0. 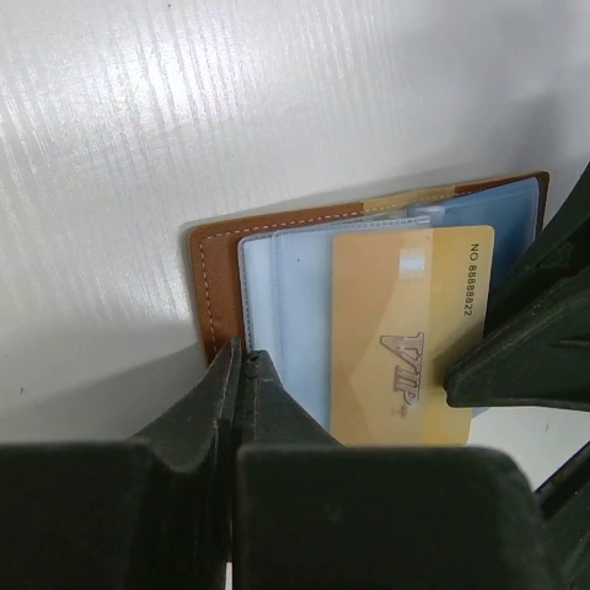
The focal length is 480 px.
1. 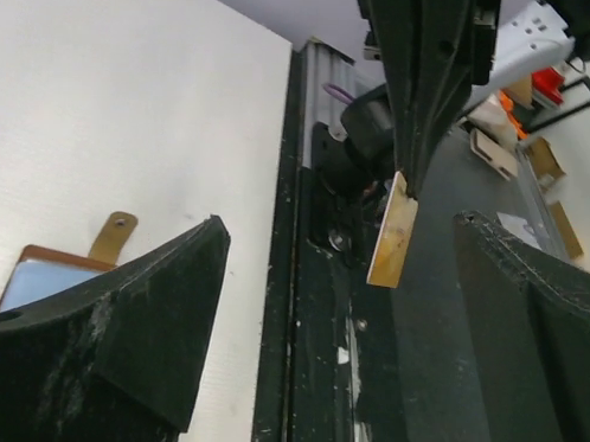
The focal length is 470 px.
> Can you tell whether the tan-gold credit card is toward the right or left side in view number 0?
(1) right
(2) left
(1)
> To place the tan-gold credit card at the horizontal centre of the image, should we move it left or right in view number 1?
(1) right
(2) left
(2)
